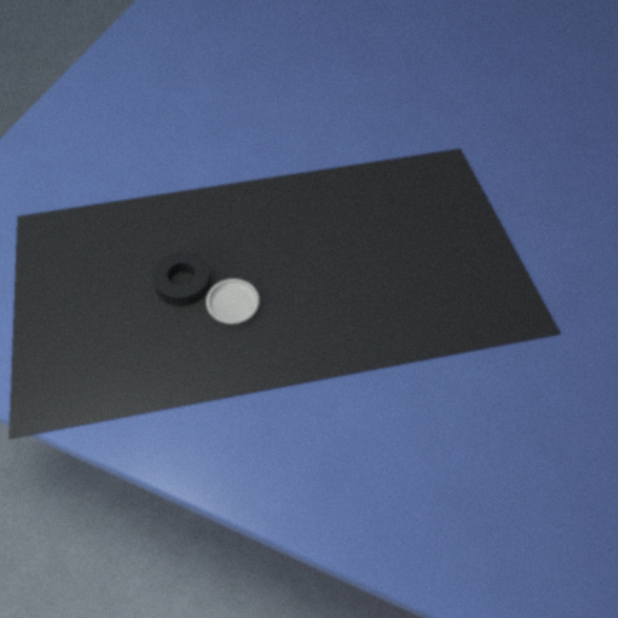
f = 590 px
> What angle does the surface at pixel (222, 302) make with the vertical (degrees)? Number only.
90
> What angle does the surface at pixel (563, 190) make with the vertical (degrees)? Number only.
90
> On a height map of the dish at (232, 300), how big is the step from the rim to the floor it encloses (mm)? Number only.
7
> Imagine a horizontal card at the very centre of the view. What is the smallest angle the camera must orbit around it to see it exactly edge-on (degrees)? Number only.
58
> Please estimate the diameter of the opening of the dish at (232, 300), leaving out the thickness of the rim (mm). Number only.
54
